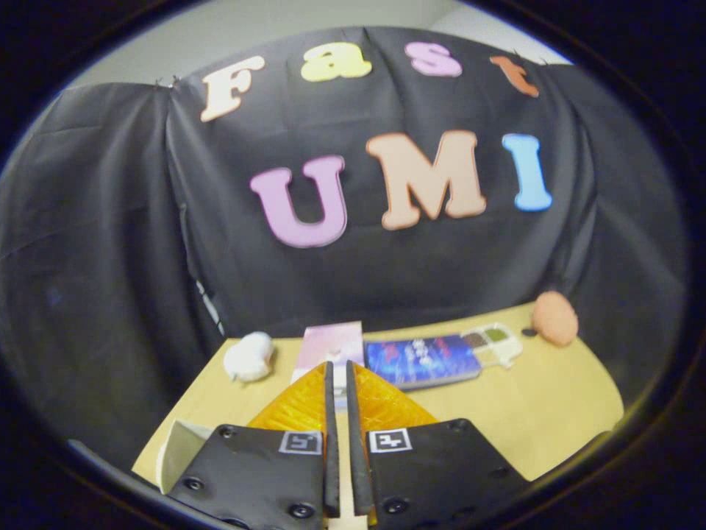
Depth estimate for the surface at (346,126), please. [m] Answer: 0.675 metres
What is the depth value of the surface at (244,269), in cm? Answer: 87.7 centimetres
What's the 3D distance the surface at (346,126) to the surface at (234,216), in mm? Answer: 547 millimetres
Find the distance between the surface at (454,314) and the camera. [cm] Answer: 85.9 centimetres
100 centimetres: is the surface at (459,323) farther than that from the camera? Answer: no
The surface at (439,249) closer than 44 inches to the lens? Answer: yes
